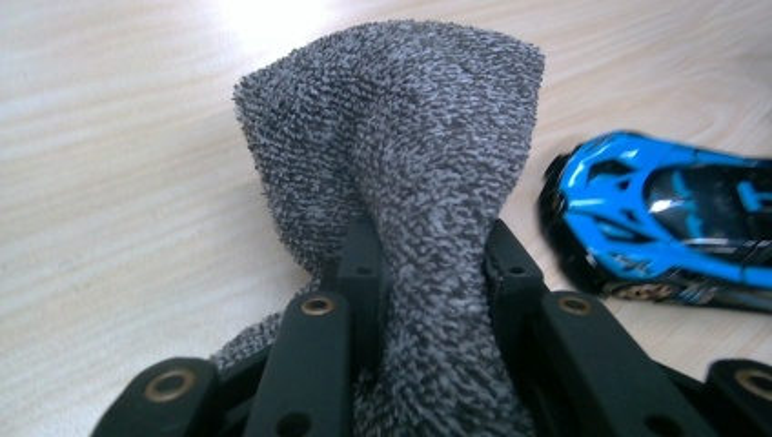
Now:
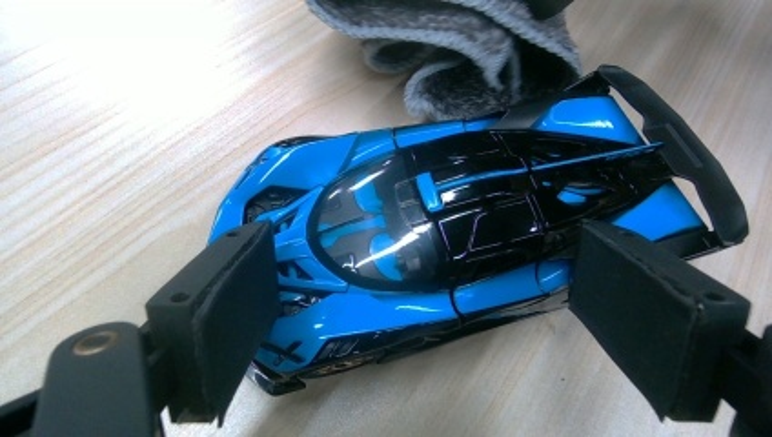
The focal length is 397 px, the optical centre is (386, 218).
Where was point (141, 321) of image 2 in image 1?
hidden
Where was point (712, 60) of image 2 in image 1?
out of view
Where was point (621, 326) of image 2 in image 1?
on the gripper
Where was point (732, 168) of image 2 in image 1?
out of view
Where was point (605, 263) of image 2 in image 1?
on the gripper
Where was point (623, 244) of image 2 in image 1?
on the gripper
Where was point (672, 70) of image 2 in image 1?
out of view
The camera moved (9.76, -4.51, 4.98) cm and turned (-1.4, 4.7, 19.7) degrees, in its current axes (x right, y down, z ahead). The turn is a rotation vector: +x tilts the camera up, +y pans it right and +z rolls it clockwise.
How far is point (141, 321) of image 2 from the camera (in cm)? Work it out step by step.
Match in image 1: hidden, so can't triangulate
Depth by eye ≈ 11.7 cm
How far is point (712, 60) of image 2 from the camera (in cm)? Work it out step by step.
Match in image 1: out of view, so can't triangulate
Depth by eye ≈ 19.4 cm
